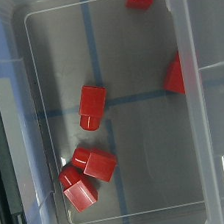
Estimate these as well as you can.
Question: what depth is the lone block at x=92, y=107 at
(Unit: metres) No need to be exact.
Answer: 0.43 metres

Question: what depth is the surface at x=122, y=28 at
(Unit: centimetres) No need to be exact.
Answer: 46 centimetres

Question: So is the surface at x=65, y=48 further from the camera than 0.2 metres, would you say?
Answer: yes

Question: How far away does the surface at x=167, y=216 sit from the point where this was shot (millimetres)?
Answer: 493 millimetres

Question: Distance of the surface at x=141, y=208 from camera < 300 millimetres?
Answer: no

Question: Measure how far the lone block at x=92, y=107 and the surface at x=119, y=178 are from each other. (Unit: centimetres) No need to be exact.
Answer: 12 centimetres

